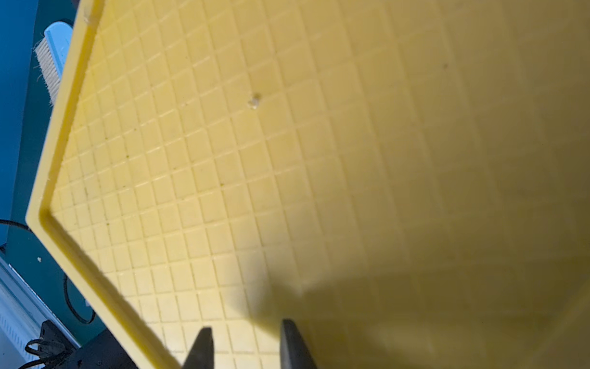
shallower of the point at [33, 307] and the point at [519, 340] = the point at [519, 340]
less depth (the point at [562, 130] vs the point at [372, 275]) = the point at [562, 130]
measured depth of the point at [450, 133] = 8.1 cm
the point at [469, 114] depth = 7.9 cm
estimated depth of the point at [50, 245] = 13.9 cm
